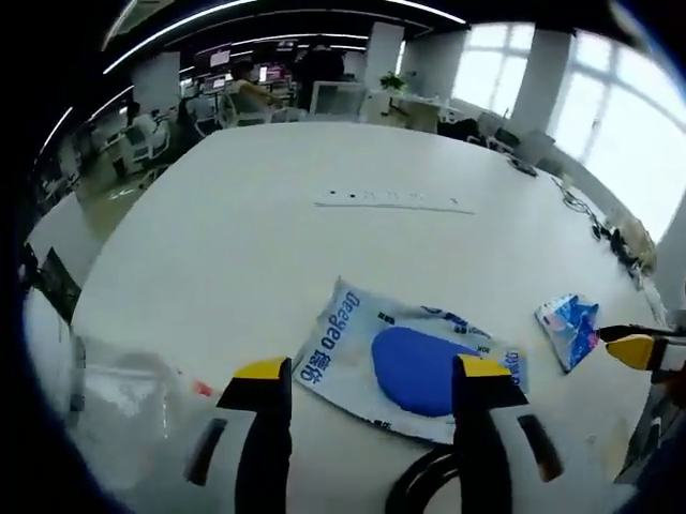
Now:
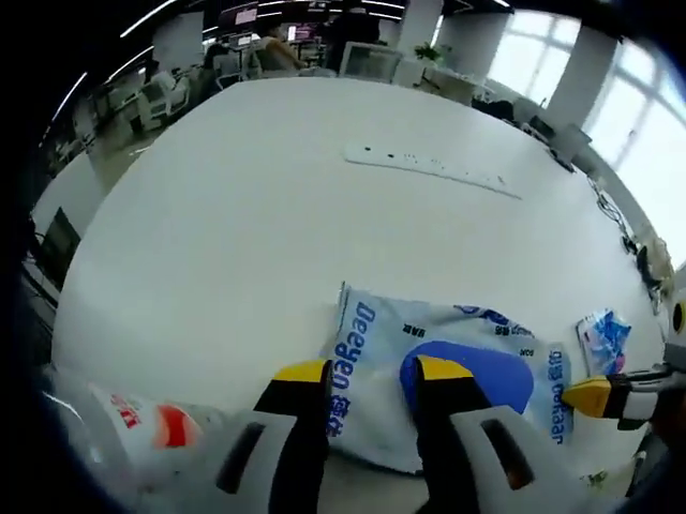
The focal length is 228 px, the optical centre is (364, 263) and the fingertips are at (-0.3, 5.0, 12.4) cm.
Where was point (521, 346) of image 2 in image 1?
[478, 343]
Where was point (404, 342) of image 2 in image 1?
[378, 325]
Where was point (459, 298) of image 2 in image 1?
[424, 302]
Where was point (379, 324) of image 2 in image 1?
[361, 309]
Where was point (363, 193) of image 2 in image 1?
[333, 230]
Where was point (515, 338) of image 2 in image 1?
[472, 336]
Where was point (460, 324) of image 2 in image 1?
[425, 321]
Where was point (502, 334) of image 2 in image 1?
[460, 332]
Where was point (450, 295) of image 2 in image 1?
[417, 299]
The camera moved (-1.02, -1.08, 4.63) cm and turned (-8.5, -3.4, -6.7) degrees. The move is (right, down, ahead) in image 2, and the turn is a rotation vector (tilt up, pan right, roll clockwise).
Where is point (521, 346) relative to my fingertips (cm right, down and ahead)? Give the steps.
Match in image 1: (478, 343)
Lens distortion: too large to triangulate
Depth by eye ≈ 15.1 cm
Right of the camera ≈ 13.4 cm
Down from the camera ≈ 7.1 cm
Offset = (right, down, depth) - fingertips = (13.4, 7.1, 15.1) - (-0.3, 5.0, 12.4) = (13.7, 2.1, 2.7) cm
Would closing now pinch that exact spot? no
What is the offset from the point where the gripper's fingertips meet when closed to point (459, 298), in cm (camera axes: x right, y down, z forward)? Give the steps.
Match in image 1: (424, 302)
Lens distortion: too large to triangulate
Depth by eye ≈ 18.2 cm
Right of the camera ≈ 8.1 cm
Down from the camera ≈ 2.9 cm
Offset = (right, down, depth) - fingertips = (8.1, 2.9, 18.2) - (-0.3, 5.0, 12.4) = (8.4, -2.1, 5.8) cm
Would closing now pinch that exact spot? no
